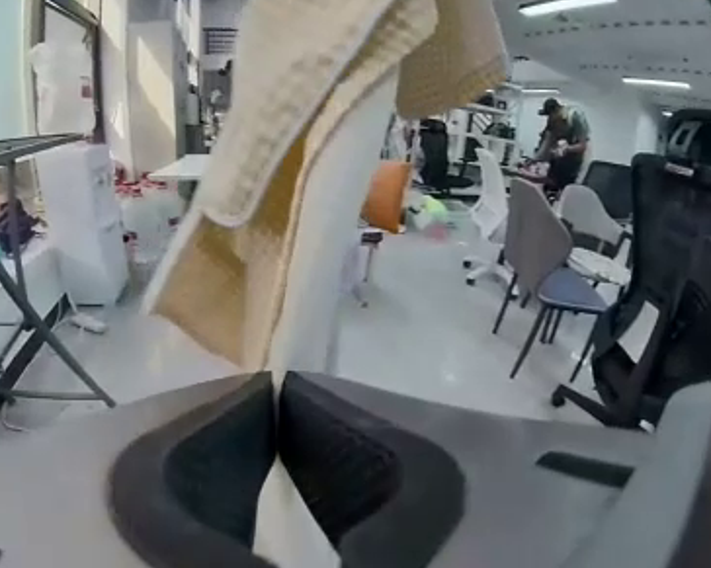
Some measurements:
> distance from the spot at pixel (452, 381) to the spot at pixel (354, 323)?
Options: 116 cm | 36 cm | 79 cm | 54 cm
54 cm
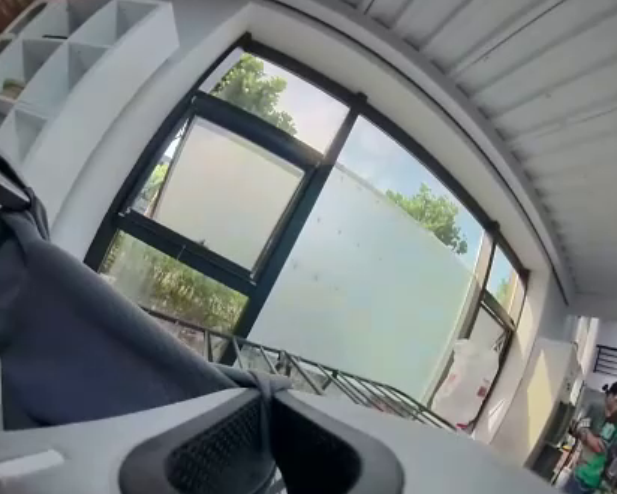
> distance from the spot at pixel (243, 298) to the spot at pixel (445, 184)?
Options: 181 cm | 105 cm
181 cm
